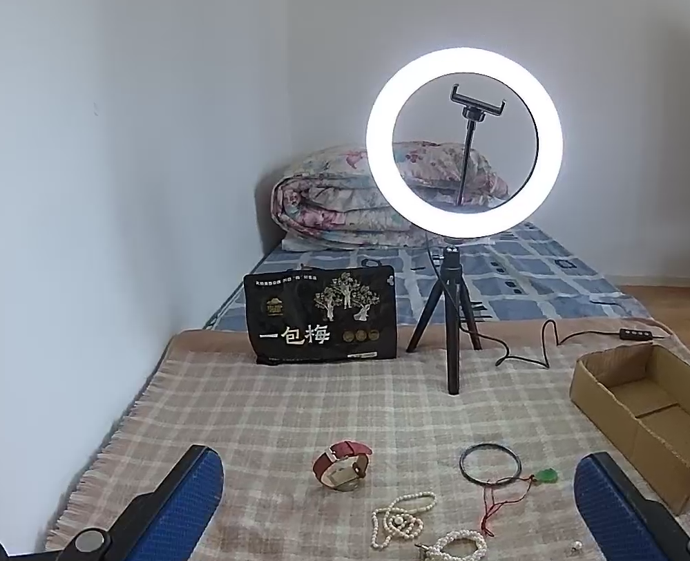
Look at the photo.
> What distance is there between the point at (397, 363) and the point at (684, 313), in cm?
162.9 cm.
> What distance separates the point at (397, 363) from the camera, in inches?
25.6 in.
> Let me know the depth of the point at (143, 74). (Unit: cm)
60.8 cm.
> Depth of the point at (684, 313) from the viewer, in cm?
145.0 cm.
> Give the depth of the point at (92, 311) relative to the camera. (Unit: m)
0.515 m.
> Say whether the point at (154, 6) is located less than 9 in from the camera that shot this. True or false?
False.
